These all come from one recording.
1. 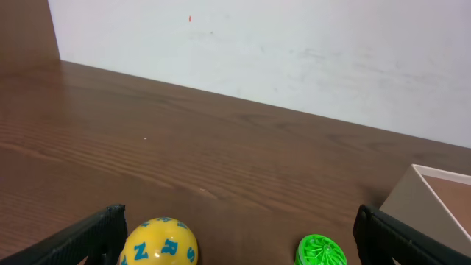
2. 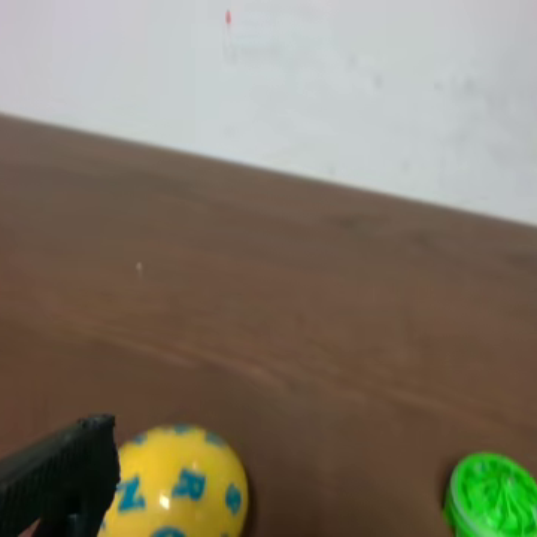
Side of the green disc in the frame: right.
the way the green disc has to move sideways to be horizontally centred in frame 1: left.
